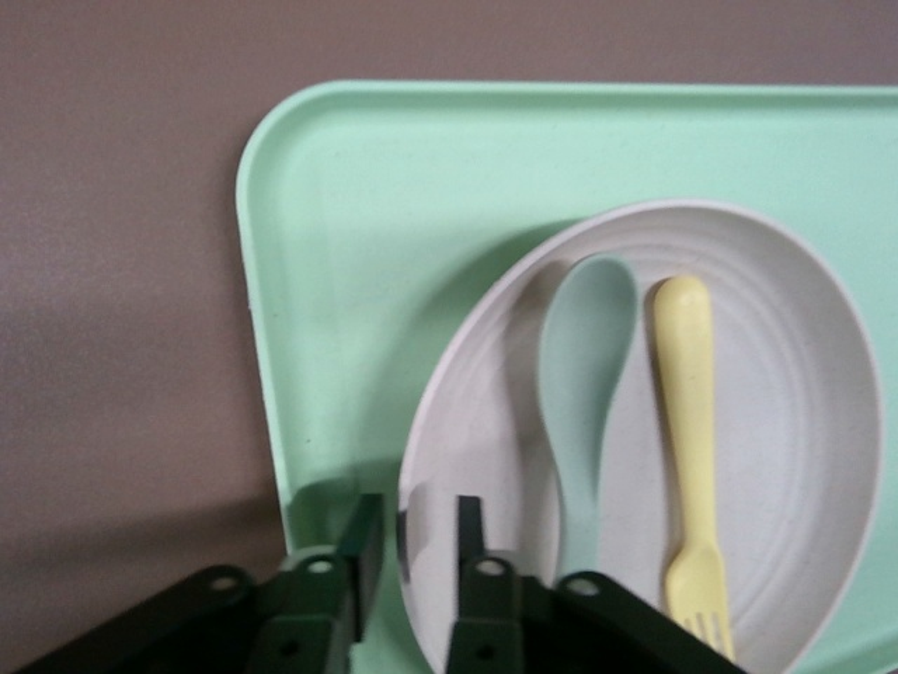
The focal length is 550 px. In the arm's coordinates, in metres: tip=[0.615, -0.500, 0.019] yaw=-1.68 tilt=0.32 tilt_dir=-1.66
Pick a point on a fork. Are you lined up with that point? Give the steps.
Fork: at (684, 336)
Spot straight below the gripper: (419, 548)
Error right in the picture ~ 0.093 m
Error up in the picture ~ 0.061 m
Picture right, in the arm's axes = (cos(yaw), sin(yaw)) = (cos(-1.68), sin(-1.68)) = (-0.109, -0.994)
Picture up, in the arm's axes = (-sin(yaw), cos(yaw)) = (0.994, -0.109)
Move = error right * picture right + error up * picture up = 0.093 * (-0.109, -0.994) + 0.061 * (0.994, -0.109) = (0.050, -0.099) m
Target = tip + move = (0.615, -0.500) + (0.050, -0.099) = (0.665, -0.599) m
Length of the move = sqrt(0.050**2 + (-0.099)**2) = 0.111 m
Lined up (within 0.02 m)? 0.111 >= 0.02, so no
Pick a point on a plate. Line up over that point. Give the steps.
Plate: at (800, 407)
Spot straight below the gripper: (419, 548)
Error right in the picture ~ 0.157 m
Error up in the picture ~ 0.030 m
Picture right, in the arm's axes = (cos(yaw), sin(yaw)) = (cos(-1.68), sin(-1.68)) = (-0.109, -0.994)
Picture up, in the arm's axes = (-sin(yaw), cos(yaw)) = (0.994, -0.109)
Move = error right * picture right + error up * picture up = 0.157 * (-0.109, -0.994) + 0.030 * (0.994, -0.109) = (0.013, -0.159) m
Target = tip + move = (0.615, -0.500) + (0.013, -0.159) = (0.628, -0.659) m
Length of the move = sqrt(0.013**2 + (-0.159)**2) = 0.160 m
Lined up before moving (within 0.02 m)? 0.160 >= 0.02, so no
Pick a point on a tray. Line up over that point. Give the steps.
Tray: at (390, 197)
Spot straight below the gripper: (419, 548)
Error right in the picture ~ -0.003 m
Error up in the picture ~ 0.107 m
Picture right, in the arm's axes = (cos(yaw), sin(yaw)) = (cos(-1.68), sin(-1.68)) = (-0.109, -0.994)
Picture up, in the arm's axes = (-sin(yaw), cos(yaw)) = (0.994, -0.109)
Move = error right * picture right + error up * picture up = -0.003 * (-0.109, -0.994) + 0.107 * (0.994, -0.109) = (0.107, -0.009) m
Target = tip + move = (0.615, -0.500) + (0.107, -0.009) = (0.722, -0.509) m
Length of the move = sqrt(0.107**2 + (-0.009)**2) = 0.107 m
Lined up before moving (within 0.02 m)? 0.107 >= 0.02, so no
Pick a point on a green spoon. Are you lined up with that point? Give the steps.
Green spoon: at (591, 316)
Spot straight below the gripper: (419, 548)
Error right in the picture ~ 0.053 m
Error up in the picture ~ 0.069 m
Picture right, in the arm's axes = (cos(yaw), sin(yaw)) = (cos(-1.68), sin(-1.68)) = (-0.109, -0.994)
Picture up, in the arm's axes = (-sin(yaw), cos(yaw)) = (0.994, -0.109)
Move = error right * picture right + error up * picture up = 0.053 * (-0.109, -0.994) + 0.069 * (0.994, -0.109) = (0.063, -0.060) m
Target = tip + move = (0.615, -0.500) + (0.063, -0.060) = (0.678, -0.560) m
Length of the move = sqrt(0.063**2 + (-0.060)**2) = 0.087 m
Lined up (within 0.02 m)? 0.087 >= 0.02, so no
